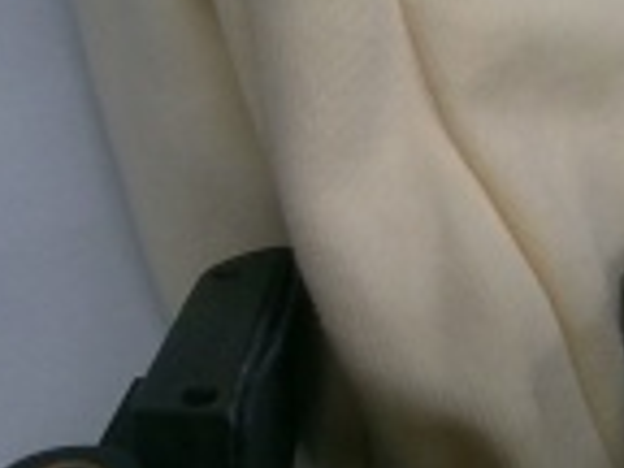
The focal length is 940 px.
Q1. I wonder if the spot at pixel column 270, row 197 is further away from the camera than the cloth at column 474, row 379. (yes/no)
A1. yes

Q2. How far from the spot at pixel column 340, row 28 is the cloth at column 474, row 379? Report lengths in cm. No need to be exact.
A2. I'd say 3cm.

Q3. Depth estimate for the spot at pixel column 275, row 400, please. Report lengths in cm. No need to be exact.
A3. The depth is 8cm.

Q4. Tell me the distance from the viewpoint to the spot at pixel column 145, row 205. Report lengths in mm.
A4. About 116mm.

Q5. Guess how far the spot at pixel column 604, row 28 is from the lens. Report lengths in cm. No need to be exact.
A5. The camera is 8cm from the spot at pixel column 604, row 28.

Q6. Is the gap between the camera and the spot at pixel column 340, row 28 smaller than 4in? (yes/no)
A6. yes

